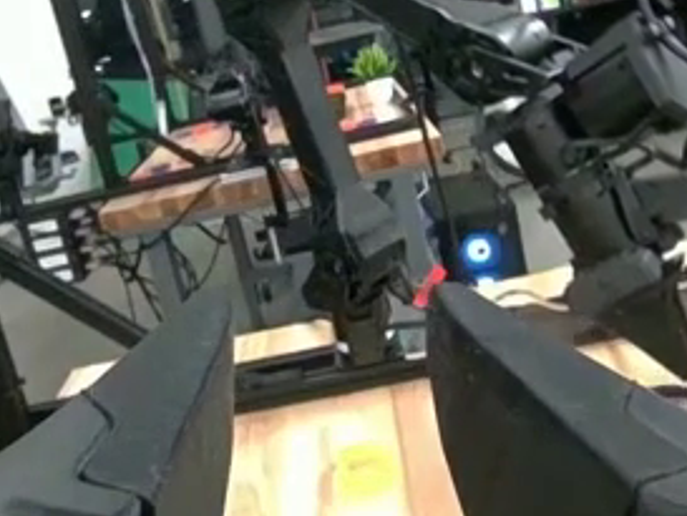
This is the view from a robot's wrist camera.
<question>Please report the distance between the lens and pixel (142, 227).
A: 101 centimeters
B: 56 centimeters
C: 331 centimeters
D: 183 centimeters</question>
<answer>D</answer>
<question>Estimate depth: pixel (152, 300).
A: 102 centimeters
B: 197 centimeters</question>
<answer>B</answer>
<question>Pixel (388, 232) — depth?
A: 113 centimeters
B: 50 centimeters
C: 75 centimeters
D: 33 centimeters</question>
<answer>C</answer>
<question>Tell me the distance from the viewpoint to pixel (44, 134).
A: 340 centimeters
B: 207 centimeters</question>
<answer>B</answer>
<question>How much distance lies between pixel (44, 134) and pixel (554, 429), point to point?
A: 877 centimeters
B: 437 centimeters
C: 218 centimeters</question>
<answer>C</answer>
